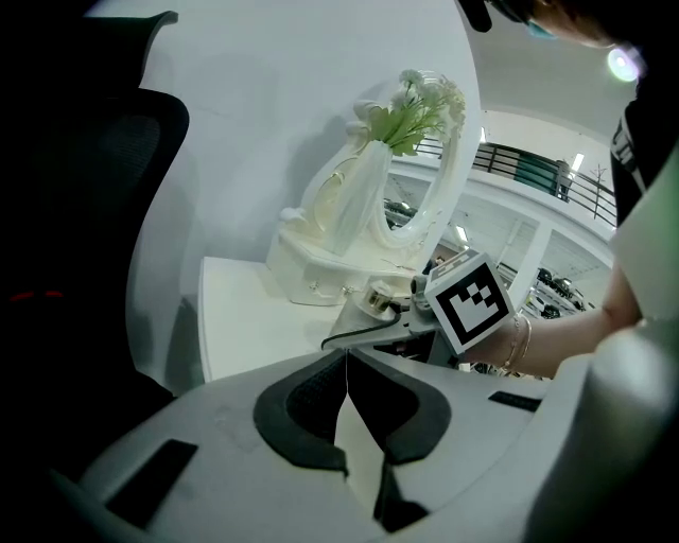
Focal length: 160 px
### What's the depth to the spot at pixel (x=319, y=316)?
24.9 cm.

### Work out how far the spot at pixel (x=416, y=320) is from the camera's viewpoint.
13.9 cm.

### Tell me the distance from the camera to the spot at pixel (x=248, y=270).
27.7 cm.

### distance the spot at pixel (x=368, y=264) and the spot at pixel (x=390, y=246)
24.8 cm.

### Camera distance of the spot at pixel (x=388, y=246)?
53.1 cm.

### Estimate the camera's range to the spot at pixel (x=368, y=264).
33.3 cm.

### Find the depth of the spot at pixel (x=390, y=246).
54.1 cm.

